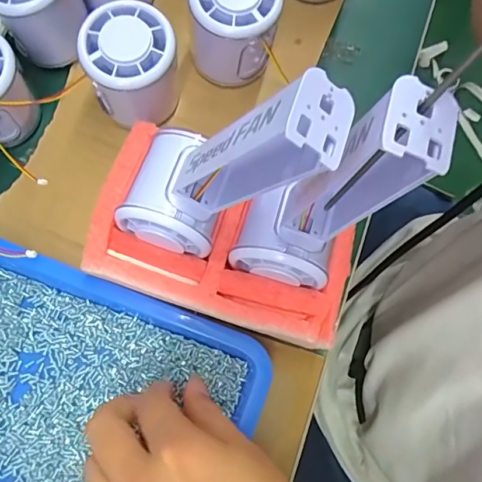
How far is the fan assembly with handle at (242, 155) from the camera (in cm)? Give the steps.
Edge pixels: (176, 211), (352, 100)
Actual size ~ 10.0 cm
Size in the image = sqrt((352 - 176)**2 + (211 - 100)**2) = 208 px
Focal length ~ 460 px
Depth = focal length * actual size / size in the image = 460 * 10.0 / 208 = 22.1 cm
